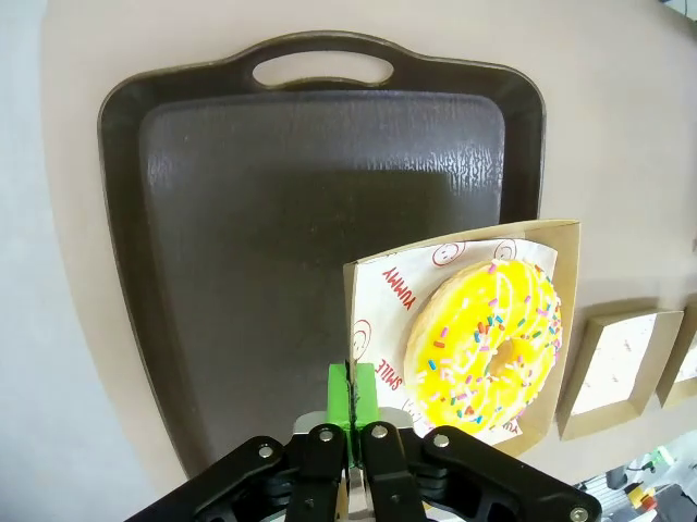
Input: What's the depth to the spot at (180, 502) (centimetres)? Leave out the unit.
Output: 7.4
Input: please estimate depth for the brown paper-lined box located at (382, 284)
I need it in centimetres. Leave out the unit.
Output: 15.1
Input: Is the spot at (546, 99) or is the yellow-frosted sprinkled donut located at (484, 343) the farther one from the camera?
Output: spot at (546, 99)
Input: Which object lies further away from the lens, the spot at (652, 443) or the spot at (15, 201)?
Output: spot at (652, 443)
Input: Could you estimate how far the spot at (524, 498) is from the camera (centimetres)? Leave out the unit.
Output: 7.2
